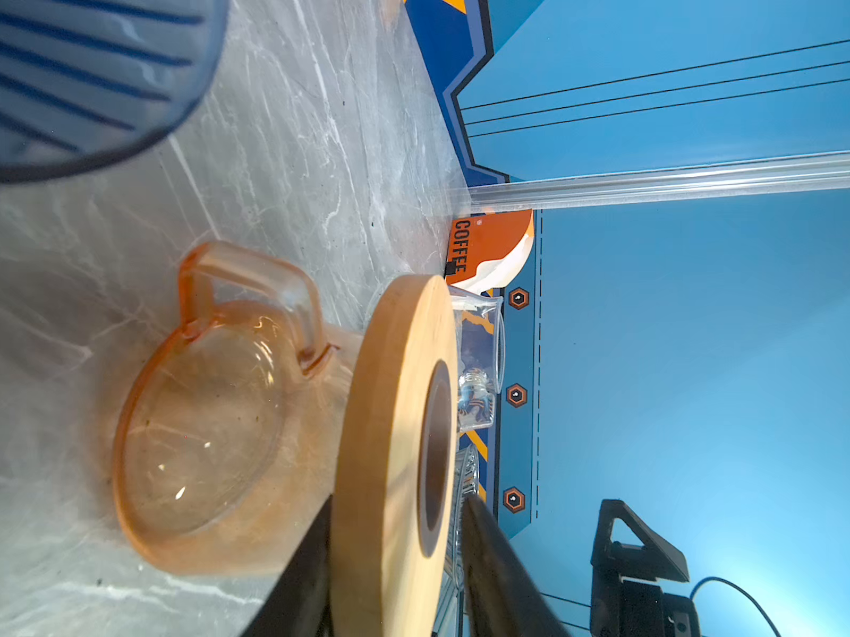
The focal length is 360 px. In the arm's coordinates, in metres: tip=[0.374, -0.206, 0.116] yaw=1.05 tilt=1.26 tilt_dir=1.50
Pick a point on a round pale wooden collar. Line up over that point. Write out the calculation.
Round pale wooden collar: at (387, 549)
Where the gripper would land: (134, 462)
Gap right in the image ≈ -0.021 m (measured parallel to the ground, though from here the point appears right of the landing spot)
Gap up in the image ≈ 0.007 m (measured parallel to the ground, though from here the point appears below the landing spot)
Image right, in the arm's axes = (cos(yaw), sin(yaw)) = (cos(1.05), sin(1.05)) = (0.498, 0.867)
Image up, in the arm's axes = (-sin(yaw), cos(yaw)) = (-0.867, 0.498)
Move = gap right × image right + gap up × image up = -0.021 × (0.498, 0.867) + 0.007 × (-0.867, 0.498) = (-0.017, -0.015) m
New position = tip + move = (0.374, -0.206) + (-0.017, -0.015) = (0.357, -0.221) m
Distance to move = √((-0.017)² + (-0.015)²) = 0.023 m
Lined up to begin with (within 0.02 m)? 0.023 ≥ 0.02, so no
